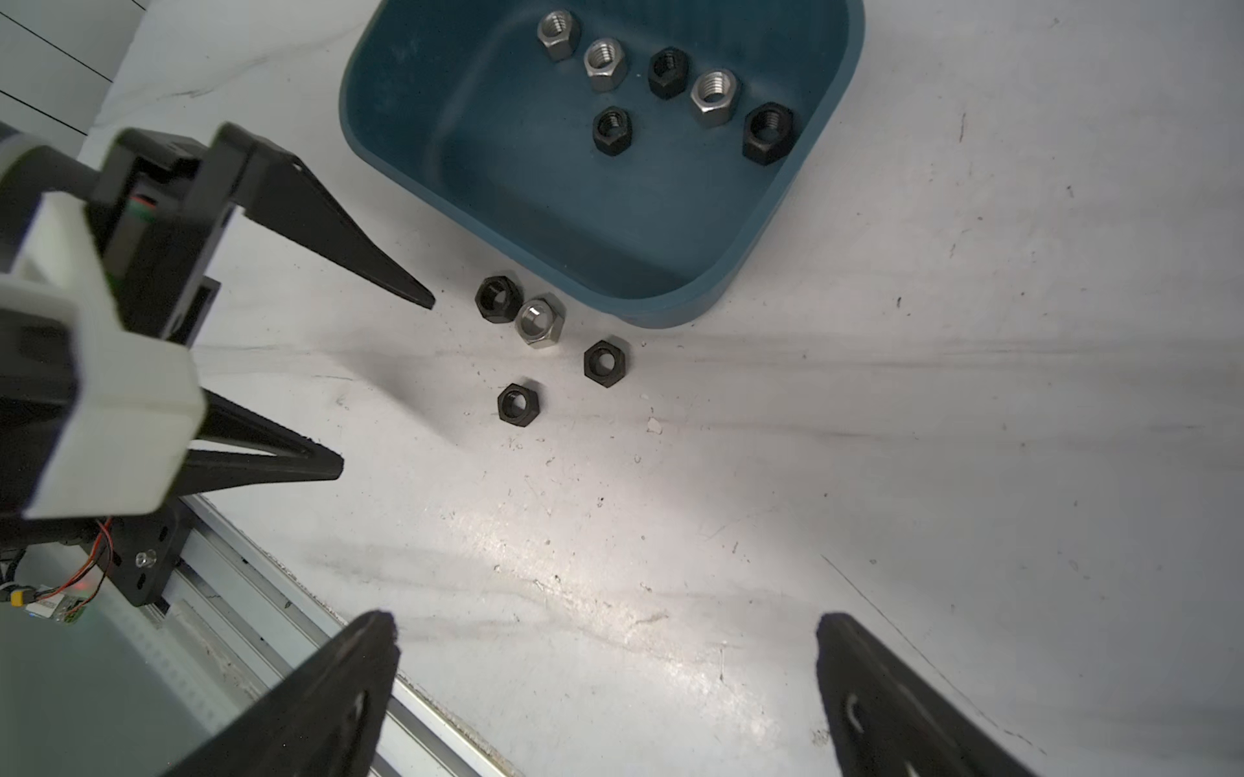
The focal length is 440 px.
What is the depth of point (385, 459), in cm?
27.6
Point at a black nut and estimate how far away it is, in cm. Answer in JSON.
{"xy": [771, 122], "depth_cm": 23.1}
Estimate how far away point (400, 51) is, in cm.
26.2
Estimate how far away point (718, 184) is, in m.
0.24
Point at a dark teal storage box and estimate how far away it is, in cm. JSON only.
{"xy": [637, 228], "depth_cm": 25.2}
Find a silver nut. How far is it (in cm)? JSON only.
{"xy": [602, 57], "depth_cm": 27.1}
